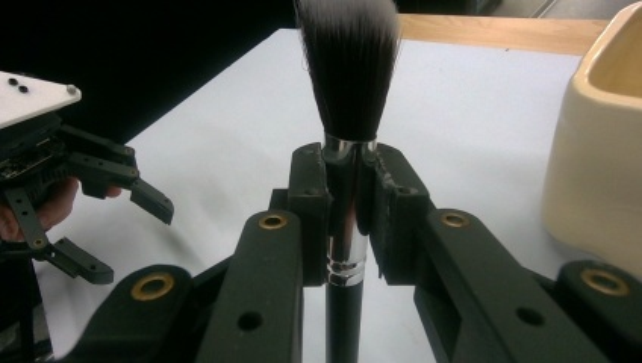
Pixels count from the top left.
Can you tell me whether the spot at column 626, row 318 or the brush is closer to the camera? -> spot at column 626, row 318
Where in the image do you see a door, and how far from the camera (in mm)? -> Can't see any door
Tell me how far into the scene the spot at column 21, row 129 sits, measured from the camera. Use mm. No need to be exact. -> 215
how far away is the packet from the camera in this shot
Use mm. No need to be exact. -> Not in this picture
